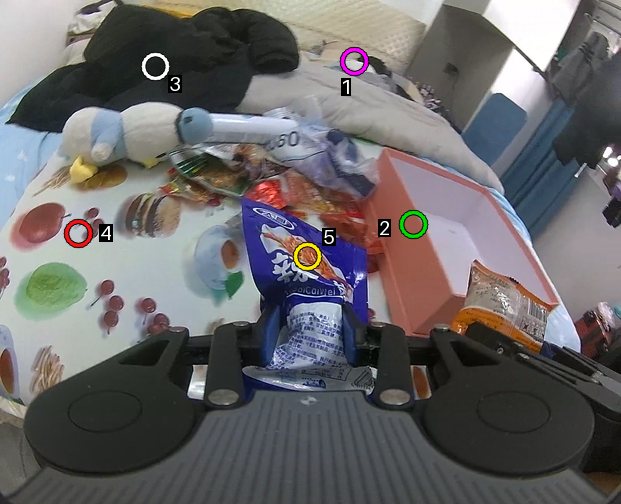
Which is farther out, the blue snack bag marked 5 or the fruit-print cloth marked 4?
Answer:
the fruit-print cloth
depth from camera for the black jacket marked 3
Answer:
0.492 metres
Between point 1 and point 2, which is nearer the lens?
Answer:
point 2
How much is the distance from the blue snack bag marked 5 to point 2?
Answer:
0.275 metres
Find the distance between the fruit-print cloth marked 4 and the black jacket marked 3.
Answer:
0.426 metres
